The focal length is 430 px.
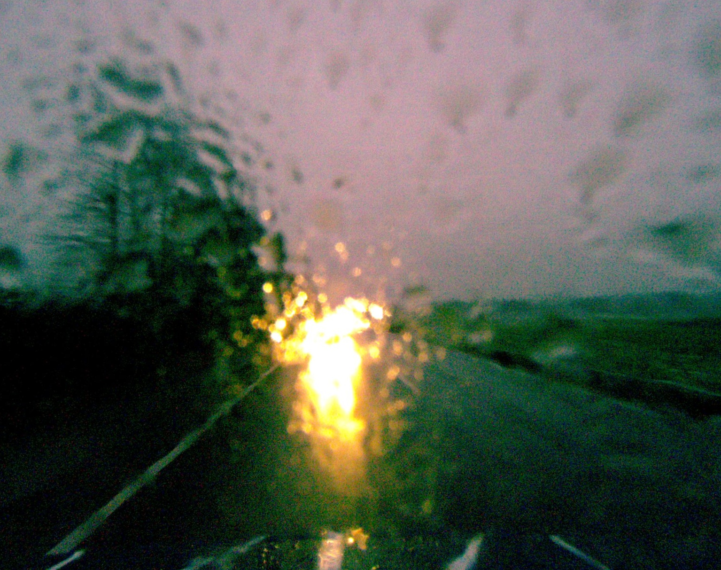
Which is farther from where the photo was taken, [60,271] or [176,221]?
[176,221]

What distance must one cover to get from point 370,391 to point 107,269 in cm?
2000

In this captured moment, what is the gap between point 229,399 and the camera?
338 inches

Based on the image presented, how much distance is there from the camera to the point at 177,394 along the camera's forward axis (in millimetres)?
10143

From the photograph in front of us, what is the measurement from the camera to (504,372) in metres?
12.6

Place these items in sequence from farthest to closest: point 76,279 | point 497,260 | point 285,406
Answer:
point 76,279 → point 285,406 → point 497,260

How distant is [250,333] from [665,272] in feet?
112

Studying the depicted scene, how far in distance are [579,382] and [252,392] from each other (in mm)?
8011

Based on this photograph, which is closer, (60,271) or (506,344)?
(60,271)

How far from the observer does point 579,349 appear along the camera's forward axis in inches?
1150

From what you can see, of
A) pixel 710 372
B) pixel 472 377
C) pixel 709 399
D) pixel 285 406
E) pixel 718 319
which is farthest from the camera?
pixel 718 319

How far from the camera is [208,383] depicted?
38.9 ft

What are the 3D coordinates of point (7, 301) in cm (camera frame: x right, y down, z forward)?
(-3178, 152, 3663)

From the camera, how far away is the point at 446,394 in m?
8.92

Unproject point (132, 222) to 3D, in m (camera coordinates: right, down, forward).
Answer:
(-12.64, -3.37, 23.28)

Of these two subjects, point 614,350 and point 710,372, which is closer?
point 710,372

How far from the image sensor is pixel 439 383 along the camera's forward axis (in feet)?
33.4

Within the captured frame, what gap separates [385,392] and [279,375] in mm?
4015

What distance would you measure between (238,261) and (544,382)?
25.2m

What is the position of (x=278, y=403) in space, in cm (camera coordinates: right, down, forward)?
(-163, 232, 811)

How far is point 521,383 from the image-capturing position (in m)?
10.5

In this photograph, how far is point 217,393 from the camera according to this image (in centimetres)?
968

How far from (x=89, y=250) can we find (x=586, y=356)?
2902cm
